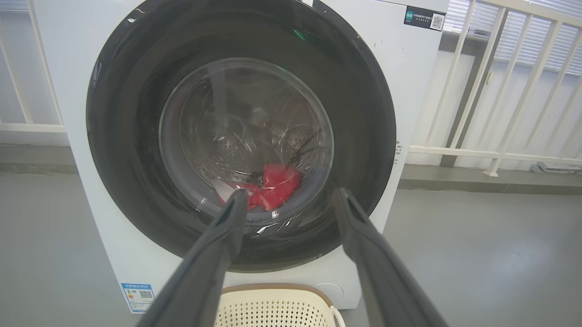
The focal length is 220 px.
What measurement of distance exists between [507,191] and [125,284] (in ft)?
6.774

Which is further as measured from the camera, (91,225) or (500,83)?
(500,83)

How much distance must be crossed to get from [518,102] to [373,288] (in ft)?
6.737

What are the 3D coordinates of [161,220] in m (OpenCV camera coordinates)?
(-0.233, 0.081, 0.396)

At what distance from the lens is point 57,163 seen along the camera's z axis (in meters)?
1.148

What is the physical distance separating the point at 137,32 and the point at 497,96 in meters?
1.911

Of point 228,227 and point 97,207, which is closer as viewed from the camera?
point 228,227

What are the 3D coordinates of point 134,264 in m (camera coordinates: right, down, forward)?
(-0.338, 0.192, 0.473)

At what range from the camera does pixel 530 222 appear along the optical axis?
44.41 inches

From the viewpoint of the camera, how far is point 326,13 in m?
0.275

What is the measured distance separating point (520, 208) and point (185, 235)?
5.809 ft

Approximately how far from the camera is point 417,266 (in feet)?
2.646

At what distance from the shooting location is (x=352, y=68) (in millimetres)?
307

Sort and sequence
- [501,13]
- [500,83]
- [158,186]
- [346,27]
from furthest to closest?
[500,83]
[501,13]
[158,186]
[346,27]

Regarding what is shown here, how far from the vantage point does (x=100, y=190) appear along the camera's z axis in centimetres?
39.2

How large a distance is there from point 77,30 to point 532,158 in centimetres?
240.8

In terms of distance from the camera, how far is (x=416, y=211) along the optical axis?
1163mm

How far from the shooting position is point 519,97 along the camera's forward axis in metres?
1.386

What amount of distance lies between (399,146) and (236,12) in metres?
0.341

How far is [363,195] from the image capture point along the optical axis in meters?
0.397

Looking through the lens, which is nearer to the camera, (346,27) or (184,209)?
(346,27)

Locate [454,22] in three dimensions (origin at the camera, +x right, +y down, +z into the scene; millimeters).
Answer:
(893, -844, 1158)

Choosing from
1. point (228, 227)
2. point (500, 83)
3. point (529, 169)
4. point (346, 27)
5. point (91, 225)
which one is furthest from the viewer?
point (529, 169)
